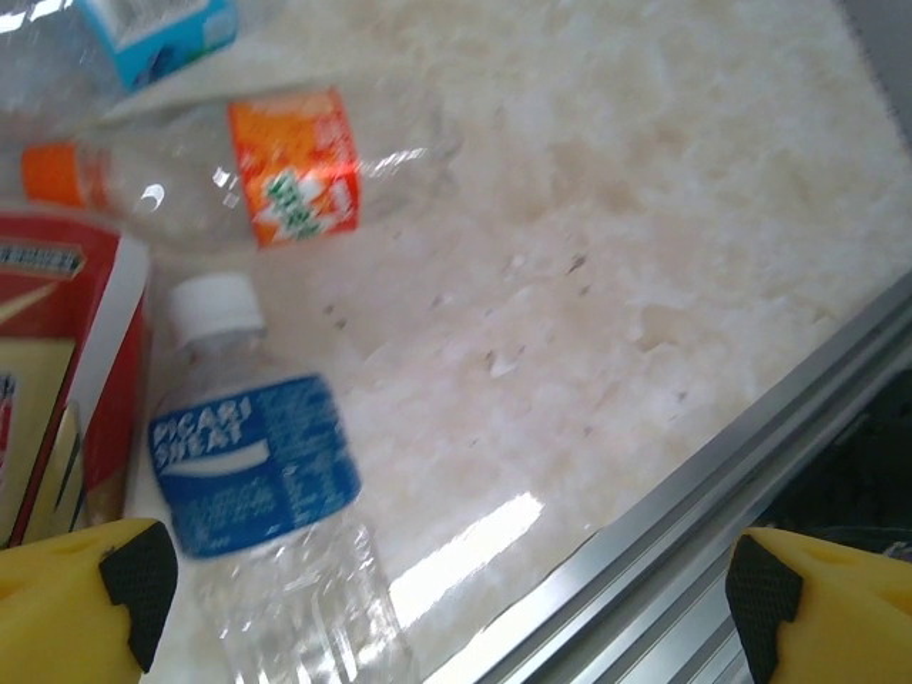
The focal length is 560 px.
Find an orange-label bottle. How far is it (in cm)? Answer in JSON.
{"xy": [292, 138], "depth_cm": 19.7}
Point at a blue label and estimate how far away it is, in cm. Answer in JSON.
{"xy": [254, 463], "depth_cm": 16.7}
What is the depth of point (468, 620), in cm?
25.0
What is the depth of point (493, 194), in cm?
29.6
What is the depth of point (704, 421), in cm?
32.9
